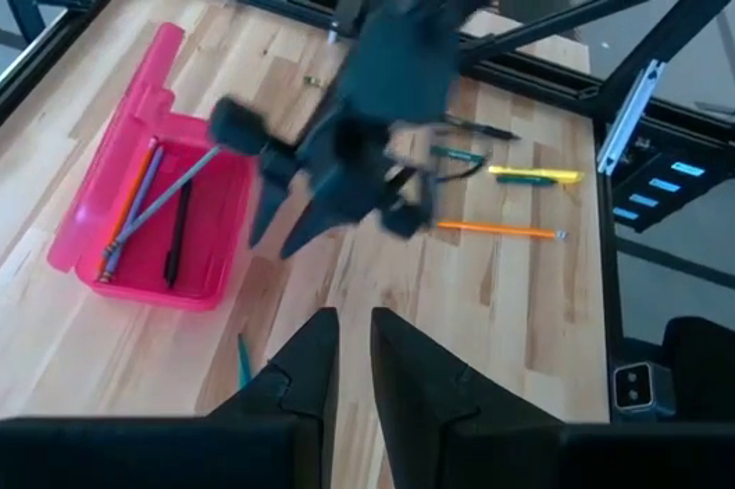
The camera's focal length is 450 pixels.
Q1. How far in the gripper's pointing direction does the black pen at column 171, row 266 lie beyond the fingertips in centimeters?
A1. Projected onto the approach axis, the distance from the fingertips to the black pen at column 171, row 266 comes to 32.9 cm.

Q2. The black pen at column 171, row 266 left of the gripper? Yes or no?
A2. Yes.

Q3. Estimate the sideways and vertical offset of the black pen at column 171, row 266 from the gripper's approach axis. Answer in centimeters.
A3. Aligning the claw with the black pen at column 171, row 266 in the gripper's own frame takes 16.1 cm left and 11.2 cm down.

